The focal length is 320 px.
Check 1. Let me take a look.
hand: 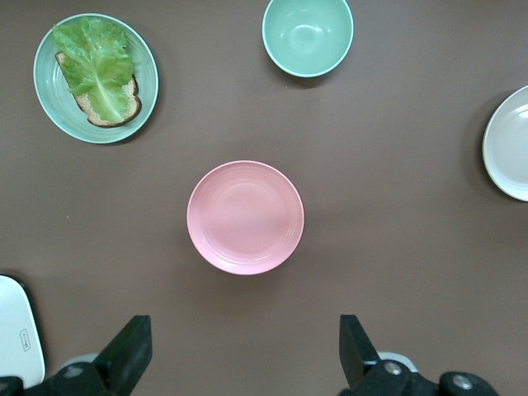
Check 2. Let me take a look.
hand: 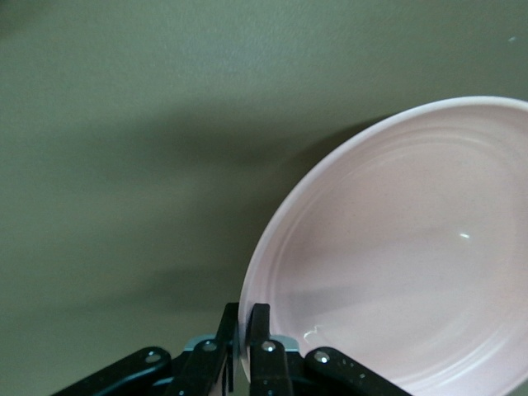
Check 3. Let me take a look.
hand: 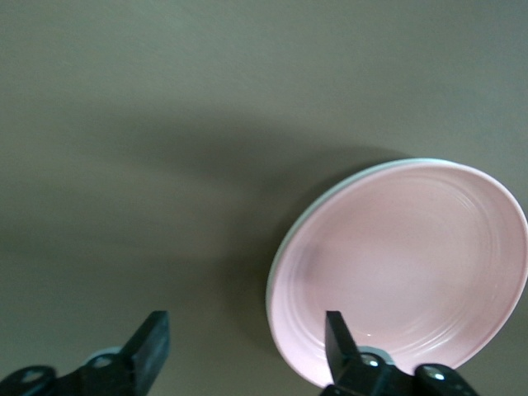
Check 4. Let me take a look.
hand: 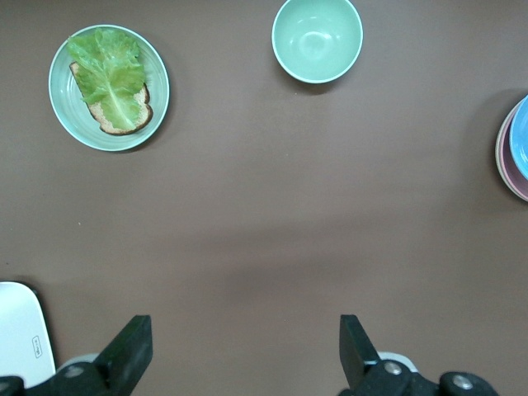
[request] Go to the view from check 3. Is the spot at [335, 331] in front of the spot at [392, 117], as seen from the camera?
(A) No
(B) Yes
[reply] B
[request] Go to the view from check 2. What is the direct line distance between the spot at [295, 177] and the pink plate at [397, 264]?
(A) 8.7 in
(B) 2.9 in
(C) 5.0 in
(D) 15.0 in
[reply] B
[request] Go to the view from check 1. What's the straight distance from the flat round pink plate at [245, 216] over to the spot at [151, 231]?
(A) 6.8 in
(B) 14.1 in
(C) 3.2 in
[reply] A
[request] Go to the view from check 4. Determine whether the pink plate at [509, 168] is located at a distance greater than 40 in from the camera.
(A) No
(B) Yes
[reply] A
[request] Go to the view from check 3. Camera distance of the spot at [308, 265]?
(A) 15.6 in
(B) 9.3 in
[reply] B
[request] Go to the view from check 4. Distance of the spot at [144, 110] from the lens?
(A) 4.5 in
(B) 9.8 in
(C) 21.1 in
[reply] C
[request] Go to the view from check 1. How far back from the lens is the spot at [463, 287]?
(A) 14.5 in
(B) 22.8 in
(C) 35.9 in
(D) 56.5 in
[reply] B
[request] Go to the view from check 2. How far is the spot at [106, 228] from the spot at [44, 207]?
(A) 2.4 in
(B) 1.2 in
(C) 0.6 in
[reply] B
